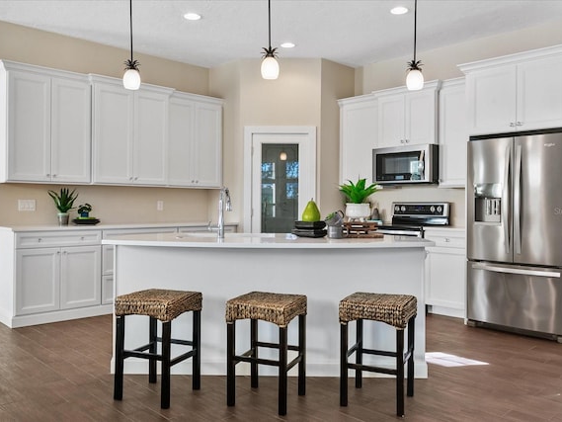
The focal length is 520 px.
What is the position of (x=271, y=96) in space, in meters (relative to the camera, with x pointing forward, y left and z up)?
(6.24, 0.12, 1.38)

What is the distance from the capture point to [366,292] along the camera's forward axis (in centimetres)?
336

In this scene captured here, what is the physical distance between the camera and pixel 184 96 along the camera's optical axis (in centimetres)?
615

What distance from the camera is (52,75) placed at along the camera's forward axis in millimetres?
5043

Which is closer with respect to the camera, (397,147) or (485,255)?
(485,255)

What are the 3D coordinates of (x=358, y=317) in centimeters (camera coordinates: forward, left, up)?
(288, -43, -59)

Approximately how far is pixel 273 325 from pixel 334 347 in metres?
0.42

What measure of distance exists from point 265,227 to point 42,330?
107 inches

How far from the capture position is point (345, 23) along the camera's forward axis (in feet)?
16.7

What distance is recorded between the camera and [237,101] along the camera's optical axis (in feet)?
20.8

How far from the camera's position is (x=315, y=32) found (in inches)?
210

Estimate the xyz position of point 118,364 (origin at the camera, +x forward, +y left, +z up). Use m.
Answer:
(2.94, 0.93, -0.87)

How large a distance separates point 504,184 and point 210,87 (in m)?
3.85

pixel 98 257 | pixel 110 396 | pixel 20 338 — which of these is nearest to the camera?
pixel 110 396

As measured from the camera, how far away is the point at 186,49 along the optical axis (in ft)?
19.5

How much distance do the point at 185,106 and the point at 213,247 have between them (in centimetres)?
334

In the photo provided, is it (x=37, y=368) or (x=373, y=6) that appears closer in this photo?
(x=37, y=368)

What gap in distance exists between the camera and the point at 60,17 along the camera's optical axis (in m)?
4.90

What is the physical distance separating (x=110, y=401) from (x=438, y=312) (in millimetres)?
3526

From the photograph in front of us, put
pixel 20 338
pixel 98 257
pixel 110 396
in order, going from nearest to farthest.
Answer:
pixel 110 396 < pixel 20 338 < pixel 98 257

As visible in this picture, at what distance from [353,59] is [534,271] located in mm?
3290

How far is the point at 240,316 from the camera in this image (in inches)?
114
